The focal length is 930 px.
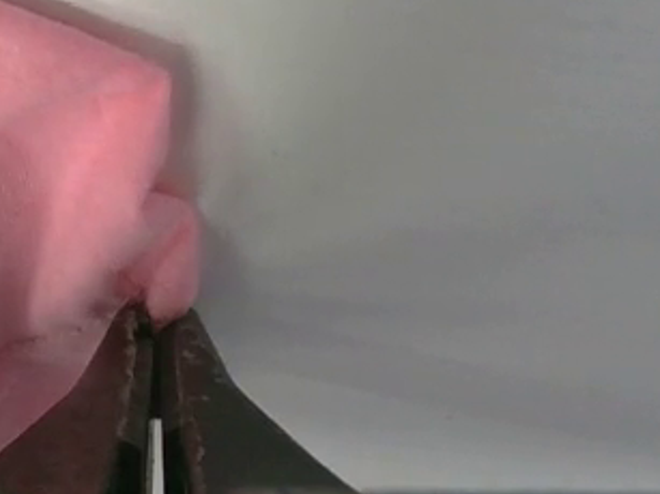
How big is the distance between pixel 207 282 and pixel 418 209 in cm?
3.4

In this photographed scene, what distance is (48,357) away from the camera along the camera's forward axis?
0.466 feet

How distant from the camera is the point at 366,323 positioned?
0.491ft

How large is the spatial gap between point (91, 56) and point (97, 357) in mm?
37

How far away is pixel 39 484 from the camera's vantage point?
0.075 meters

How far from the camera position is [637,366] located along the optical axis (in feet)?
0.511

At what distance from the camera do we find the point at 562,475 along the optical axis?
0.177m

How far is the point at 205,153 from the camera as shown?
0.126m

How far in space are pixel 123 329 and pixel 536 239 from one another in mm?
59

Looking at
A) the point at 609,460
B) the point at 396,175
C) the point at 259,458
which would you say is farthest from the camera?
the point at 609,460

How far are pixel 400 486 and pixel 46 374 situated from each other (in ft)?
0.240

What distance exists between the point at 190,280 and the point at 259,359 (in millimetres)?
26

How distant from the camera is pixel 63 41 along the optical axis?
108 millimetres

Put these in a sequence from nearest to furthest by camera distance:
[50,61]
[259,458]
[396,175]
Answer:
1. [259,458]
2. [50,61]
3. [396,175]

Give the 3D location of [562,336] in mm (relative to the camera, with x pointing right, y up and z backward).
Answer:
(34, -13, -151)

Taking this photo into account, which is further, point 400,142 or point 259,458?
point 400,142

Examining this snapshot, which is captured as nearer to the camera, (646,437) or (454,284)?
(454,284)

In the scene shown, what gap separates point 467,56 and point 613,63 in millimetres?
17

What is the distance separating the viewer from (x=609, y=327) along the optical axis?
0.149 meters

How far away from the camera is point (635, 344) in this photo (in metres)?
0.152

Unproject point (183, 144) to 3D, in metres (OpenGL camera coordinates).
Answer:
(-0.020, 0.014, -0.125)

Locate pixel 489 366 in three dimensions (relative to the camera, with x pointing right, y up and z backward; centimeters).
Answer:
(2.4, -1.9, -15.7)
